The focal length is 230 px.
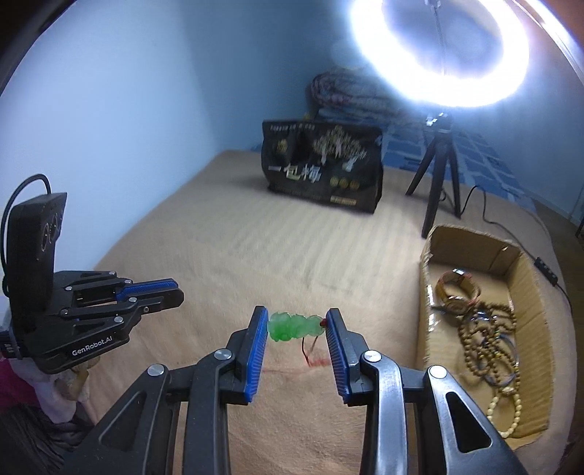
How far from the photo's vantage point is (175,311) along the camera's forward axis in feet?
0.922

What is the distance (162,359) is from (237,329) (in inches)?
4.44

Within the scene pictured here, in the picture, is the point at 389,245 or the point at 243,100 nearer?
the point at 389,245

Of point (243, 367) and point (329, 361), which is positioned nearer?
point (243, 367)

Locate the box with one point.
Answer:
(529, 398)

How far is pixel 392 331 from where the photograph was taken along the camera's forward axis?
227 millimetres

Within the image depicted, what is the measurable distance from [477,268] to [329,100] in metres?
1.047

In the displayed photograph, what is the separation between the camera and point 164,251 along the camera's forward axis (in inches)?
14.74

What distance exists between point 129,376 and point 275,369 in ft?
0.687

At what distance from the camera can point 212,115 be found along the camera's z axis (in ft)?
1.874

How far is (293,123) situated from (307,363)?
1.264 ft

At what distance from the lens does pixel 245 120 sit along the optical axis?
0.697 metres

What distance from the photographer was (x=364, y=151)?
33.0 cm

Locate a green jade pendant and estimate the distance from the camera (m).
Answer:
(295, 326), 0.119 m

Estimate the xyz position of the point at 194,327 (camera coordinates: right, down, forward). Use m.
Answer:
(-0.130, 0.096, 0.261)

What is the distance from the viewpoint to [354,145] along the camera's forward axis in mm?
335

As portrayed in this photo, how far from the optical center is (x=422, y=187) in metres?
0.433

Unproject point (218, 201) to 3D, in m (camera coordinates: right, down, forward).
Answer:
(-0.169, -0.116, 0.469)
